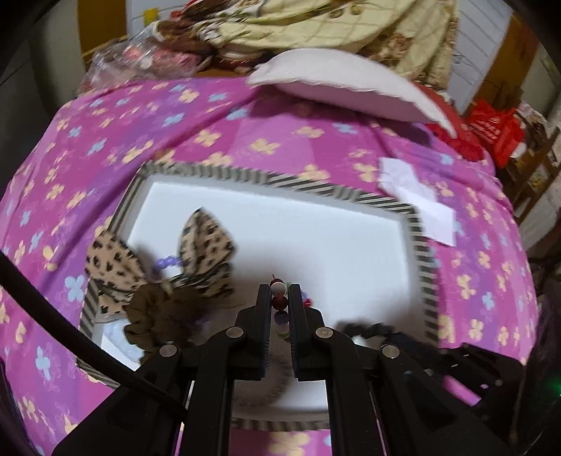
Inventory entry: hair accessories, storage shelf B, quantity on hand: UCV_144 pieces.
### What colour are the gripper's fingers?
The gripper's fingers are black.

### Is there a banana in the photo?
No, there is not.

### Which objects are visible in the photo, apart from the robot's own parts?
The photo shows a white tray with a dark patterned rim, a spotted tan bow, a dark brown piece of gathered fabric, a purple floral sheet, a pale pillow and some folded fabrics.

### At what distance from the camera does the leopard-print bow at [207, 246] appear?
I'd say 0.176 m.

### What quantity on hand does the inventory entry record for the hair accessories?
The inventory entry records a quantity of UCV_144 pieces.

